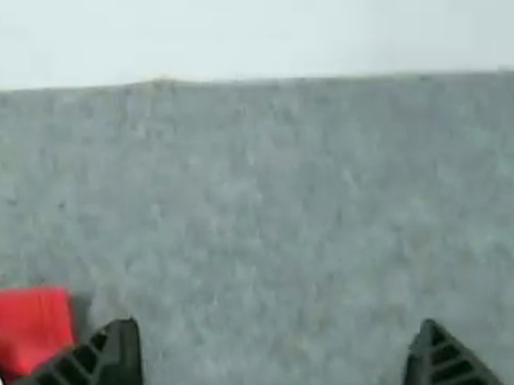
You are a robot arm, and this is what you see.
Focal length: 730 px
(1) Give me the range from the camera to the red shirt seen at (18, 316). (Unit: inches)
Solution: 15.7 in
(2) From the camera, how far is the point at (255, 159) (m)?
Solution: 0.519 m
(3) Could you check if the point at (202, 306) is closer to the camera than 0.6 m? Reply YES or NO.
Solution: YES
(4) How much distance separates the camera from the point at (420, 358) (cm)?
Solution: 11.9 cm
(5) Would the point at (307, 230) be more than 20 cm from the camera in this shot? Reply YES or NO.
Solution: YES
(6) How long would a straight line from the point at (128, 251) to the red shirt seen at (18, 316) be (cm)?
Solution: 9.0 cm
